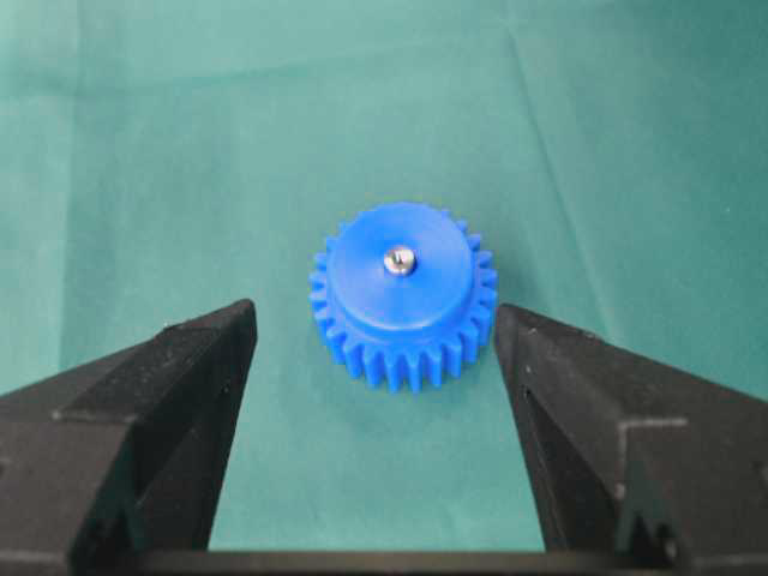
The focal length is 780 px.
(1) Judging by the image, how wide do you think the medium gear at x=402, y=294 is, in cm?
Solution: 7.8 centimeters.
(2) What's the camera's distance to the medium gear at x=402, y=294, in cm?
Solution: 30.9 centimeters.
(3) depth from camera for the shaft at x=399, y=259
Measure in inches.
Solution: 12.3 inches.
